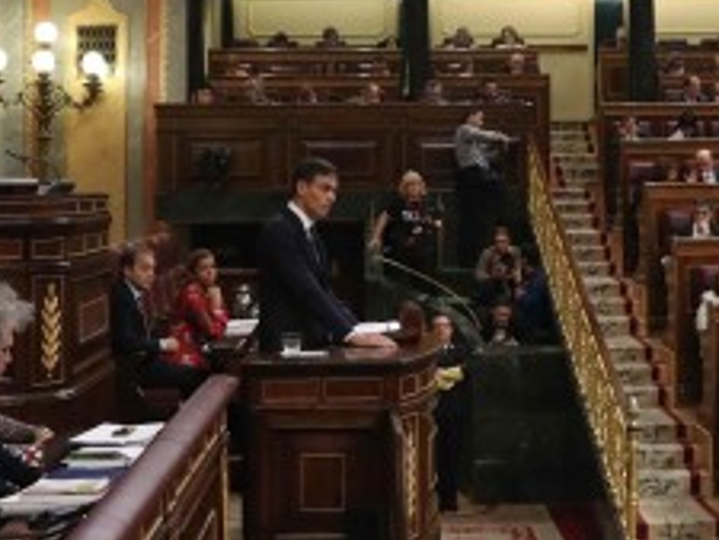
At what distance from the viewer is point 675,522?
22.7 ft

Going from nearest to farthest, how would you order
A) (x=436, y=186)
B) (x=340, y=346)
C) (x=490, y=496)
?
(x=340, y=346), (x=490, y=496), (x=436, y=186)

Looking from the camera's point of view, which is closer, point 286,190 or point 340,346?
point 340,346

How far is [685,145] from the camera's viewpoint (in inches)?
400

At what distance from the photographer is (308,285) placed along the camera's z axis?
158 inches

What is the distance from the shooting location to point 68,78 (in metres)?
12.6

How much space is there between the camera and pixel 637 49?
1387 cm

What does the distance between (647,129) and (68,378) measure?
7574 millimetres

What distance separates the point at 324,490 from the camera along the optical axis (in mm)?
3843

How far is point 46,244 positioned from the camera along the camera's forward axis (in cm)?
489

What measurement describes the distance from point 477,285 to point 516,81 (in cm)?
296

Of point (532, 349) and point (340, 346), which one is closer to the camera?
point (340, 346)

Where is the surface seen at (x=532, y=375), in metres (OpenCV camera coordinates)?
(1.00, 0.61, 8.54)

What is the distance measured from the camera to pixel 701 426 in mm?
7595

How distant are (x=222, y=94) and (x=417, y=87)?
2200 mm

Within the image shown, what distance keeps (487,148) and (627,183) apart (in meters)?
1.02

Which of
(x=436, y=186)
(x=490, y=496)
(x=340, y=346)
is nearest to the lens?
(x=340, y=346)

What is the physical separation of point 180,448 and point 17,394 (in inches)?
93.0

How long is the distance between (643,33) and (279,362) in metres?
10.7

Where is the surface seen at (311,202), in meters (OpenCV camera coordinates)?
(-0.13, -0.19, 4.12)

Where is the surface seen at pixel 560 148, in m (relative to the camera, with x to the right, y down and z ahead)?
(1.76, -1.06, 12.85)

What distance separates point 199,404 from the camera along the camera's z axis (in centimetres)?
306

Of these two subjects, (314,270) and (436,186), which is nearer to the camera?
(314,270)
